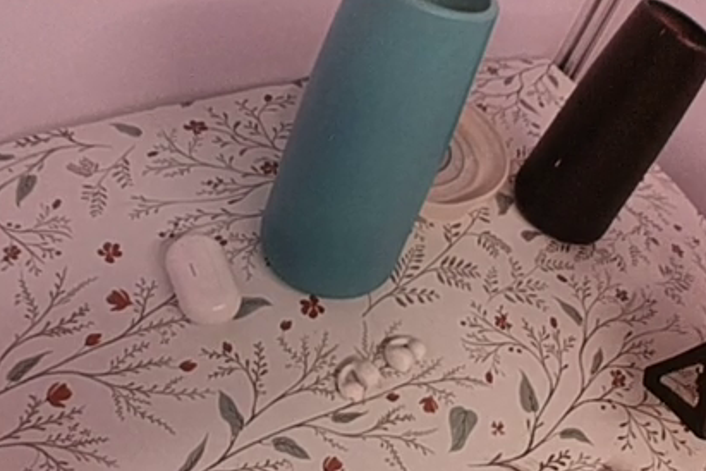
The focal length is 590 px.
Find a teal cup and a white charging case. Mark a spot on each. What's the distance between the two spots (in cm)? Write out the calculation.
Teal cup: pixel (406, 40), depth ≈ 24.2 cm
White charging case: pixel (196, 262), depth ≈ 35.5 cm
Difference across the image ≈ 15.2 cm
Depth difference = 35.5 − 24.2 = 11.3 cm
Total distance = √(difference across the image² + depth difference²) = √(15.2² + 11.3²) = 18.9 cm
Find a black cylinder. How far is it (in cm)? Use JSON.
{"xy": [600, 143], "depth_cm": 41.3}
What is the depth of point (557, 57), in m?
0.72
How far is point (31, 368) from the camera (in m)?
0.31
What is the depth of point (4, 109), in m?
0.38
